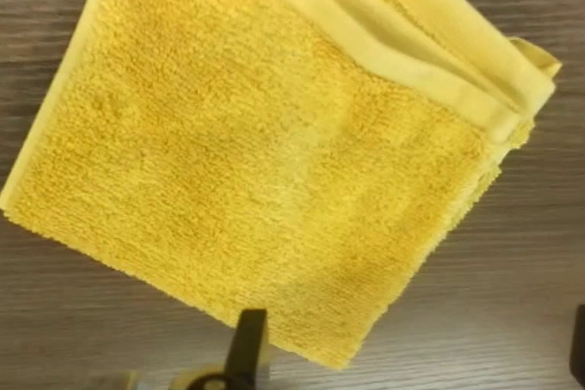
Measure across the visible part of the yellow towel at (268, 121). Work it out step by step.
Physical size: about 18.4 cm
Edge pixels: (75, 30), (463, 213)
Size in the image = sqrt((463 - 75)^2 + (213 - 30)^2) = 429 px
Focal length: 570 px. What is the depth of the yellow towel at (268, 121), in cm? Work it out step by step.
Depth = focal length * physical size / size in the image = 570 * 18.4 / 429 = 24.4 cm
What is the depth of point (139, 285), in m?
0.282
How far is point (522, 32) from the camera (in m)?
0.251
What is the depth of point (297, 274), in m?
0.279
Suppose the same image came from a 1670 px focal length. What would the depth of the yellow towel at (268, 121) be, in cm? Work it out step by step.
Depth = focal length * physical size / size in the image = 1670 * 18.4 / 429 = 71.6 cm
